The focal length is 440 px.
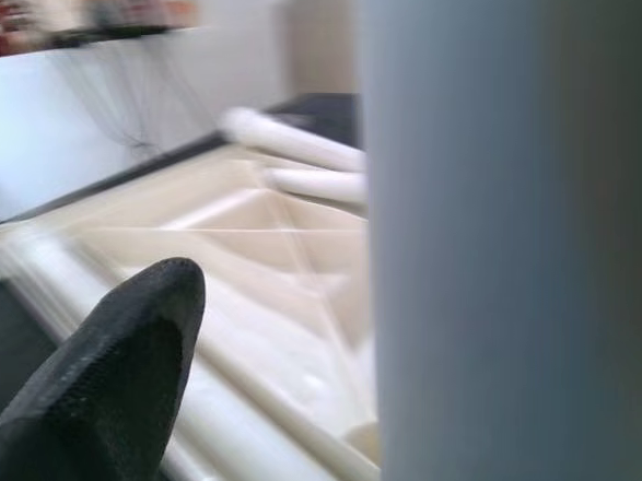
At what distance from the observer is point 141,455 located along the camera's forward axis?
0.215 feet

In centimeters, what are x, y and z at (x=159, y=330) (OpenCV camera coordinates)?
(-2.7, 1.5, 7.5)

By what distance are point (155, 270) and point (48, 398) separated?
0.031m

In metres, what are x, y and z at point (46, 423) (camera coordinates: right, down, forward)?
(-0.035, 0.023, 0.057)

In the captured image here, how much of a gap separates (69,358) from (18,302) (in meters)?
0.324

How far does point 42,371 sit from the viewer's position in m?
0.063

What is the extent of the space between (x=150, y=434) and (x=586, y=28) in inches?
4.71

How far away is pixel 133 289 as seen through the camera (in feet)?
0.259

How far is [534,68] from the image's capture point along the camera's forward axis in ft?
0.336

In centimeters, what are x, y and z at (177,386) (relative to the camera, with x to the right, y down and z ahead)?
(-2.5, 2.5, 7.7)

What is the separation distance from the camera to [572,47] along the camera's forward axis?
0.101 metres

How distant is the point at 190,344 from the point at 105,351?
2.2cm

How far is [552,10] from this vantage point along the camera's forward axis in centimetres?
9.8

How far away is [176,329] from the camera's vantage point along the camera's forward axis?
0.263 ft

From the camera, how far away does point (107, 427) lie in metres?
0.061

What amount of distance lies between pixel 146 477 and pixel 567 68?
0.387 feet

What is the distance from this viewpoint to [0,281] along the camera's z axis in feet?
1.144
